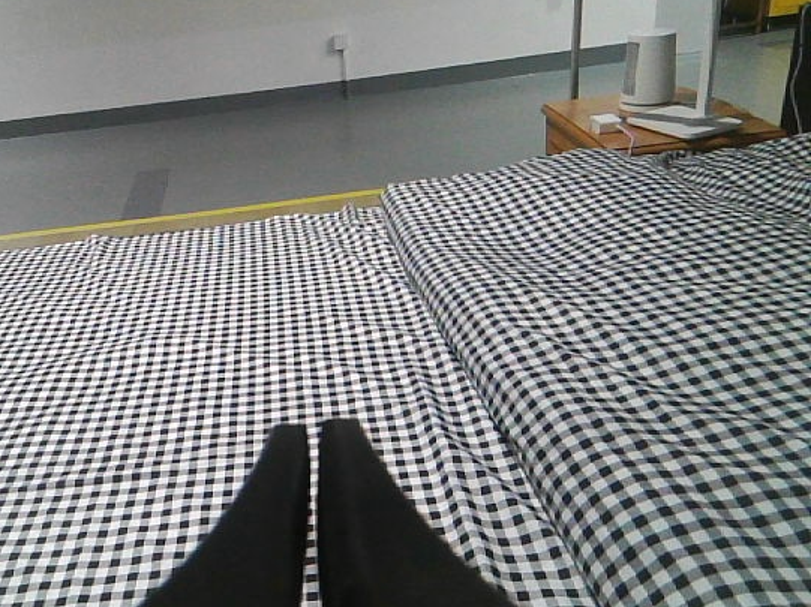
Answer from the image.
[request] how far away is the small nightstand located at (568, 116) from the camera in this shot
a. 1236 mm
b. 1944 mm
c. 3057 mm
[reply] b.
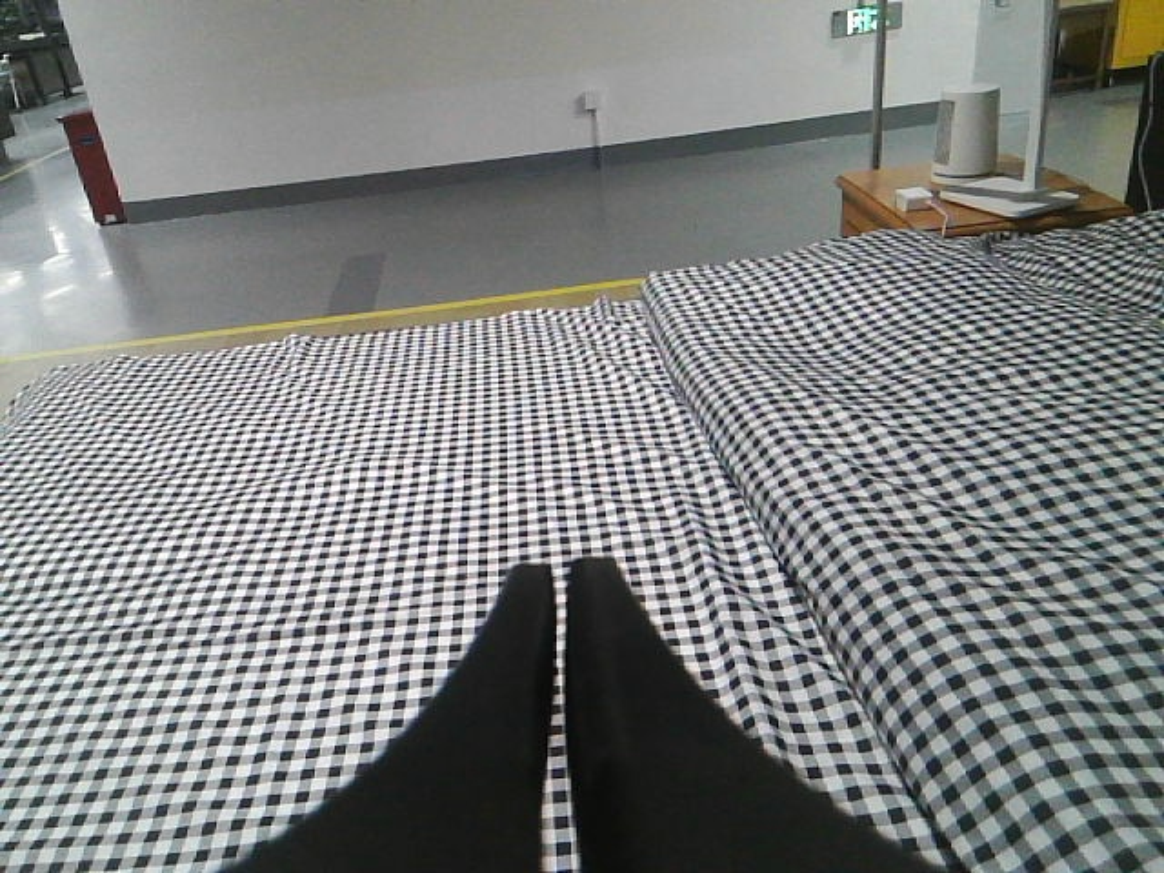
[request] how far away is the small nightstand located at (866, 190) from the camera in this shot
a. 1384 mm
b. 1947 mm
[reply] b.
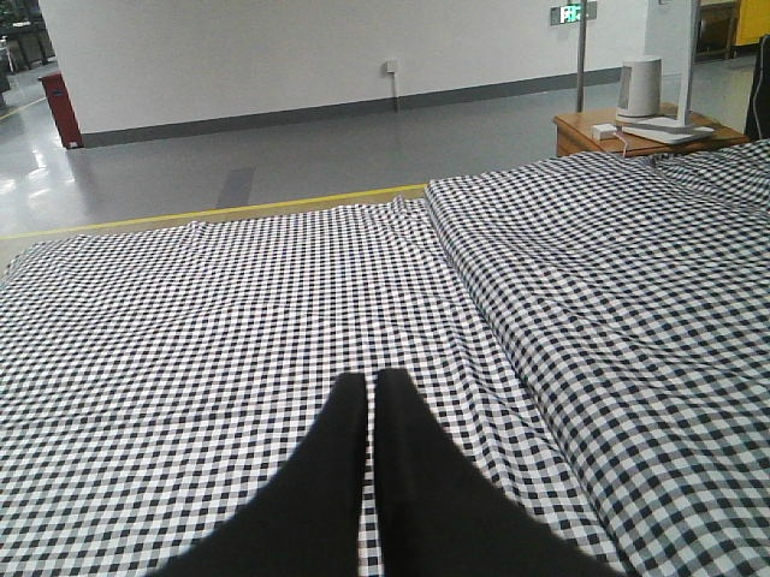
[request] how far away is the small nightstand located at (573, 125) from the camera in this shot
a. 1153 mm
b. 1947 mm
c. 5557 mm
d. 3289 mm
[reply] b.
